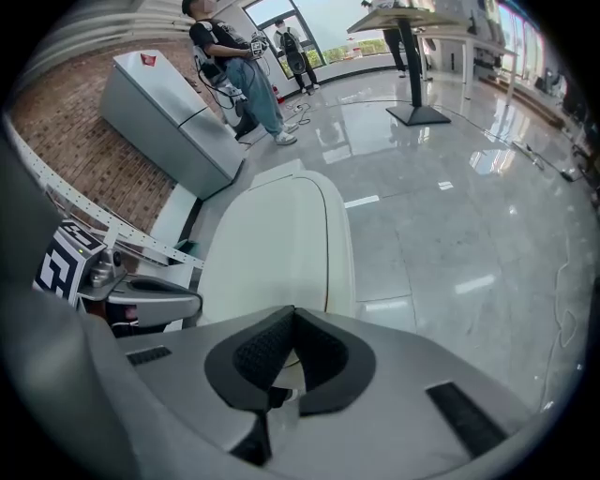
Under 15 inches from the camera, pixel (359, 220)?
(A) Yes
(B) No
(B)
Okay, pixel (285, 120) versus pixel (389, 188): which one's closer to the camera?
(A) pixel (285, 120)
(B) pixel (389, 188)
(B)
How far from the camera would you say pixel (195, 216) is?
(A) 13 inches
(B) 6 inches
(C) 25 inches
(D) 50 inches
(D)
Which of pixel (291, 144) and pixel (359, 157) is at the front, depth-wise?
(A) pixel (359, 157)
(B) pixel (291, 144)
(A)
